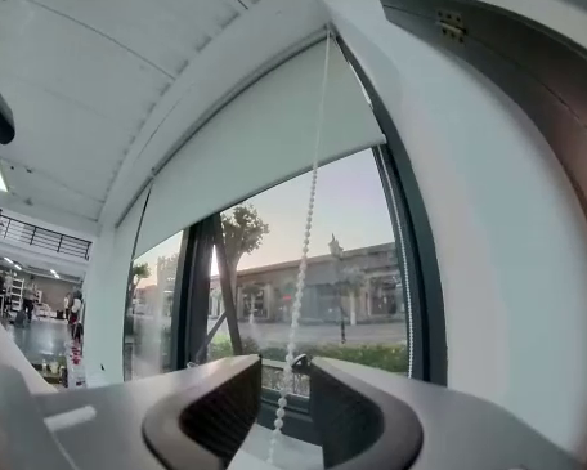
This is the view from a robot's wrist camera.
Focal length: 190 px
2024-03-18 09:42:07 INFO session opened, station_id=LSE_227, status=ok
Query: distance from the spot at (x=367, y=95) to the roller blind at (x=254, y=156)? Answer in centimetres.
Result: 41.1
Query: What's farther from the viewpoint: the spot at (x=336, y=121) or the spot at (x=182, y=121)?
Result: spot at (x=182, y=121)
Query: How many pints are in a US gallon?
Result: 8 pints
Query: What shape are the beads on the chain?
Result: The beads are small and round.
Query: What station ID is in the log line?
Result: LSE_227
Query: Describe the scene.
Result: A gripper points toward a large dark-framed window with a pale blind partly lowered and a beaded cord hanging in front. Outside are trees, a hedge and a long low building under a pale sky. To the left, a bright indoor space with a railing and people or objects stretches into the background.
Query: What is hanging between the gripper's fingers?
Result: A white beaded cord
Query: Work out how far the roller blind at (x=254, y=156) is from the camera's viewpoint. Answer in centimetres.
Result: 67.1
